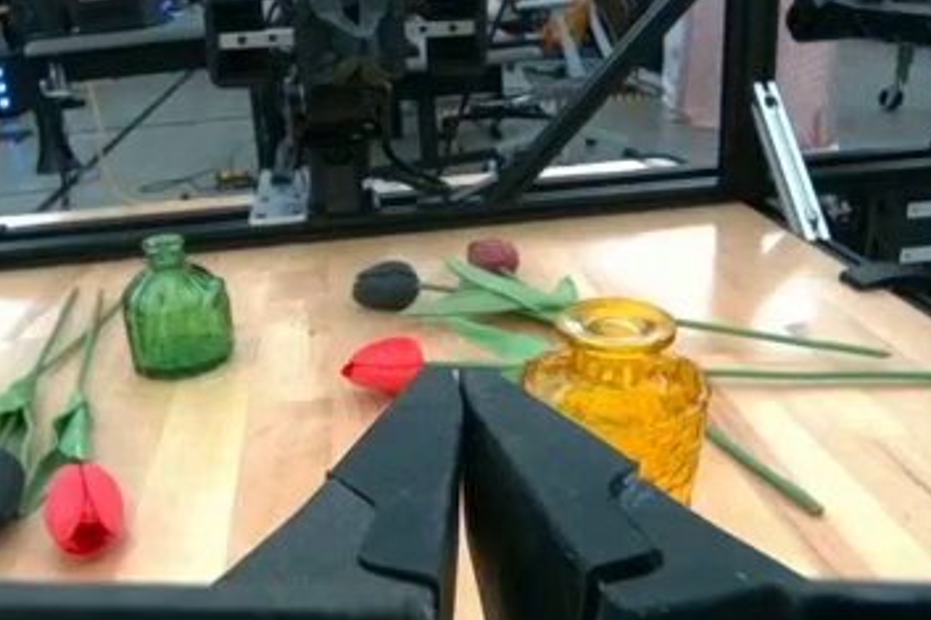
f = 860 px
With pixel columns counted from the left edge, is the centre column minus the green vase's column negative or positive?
positive
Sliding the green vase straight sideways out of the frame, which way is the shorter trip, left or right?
left
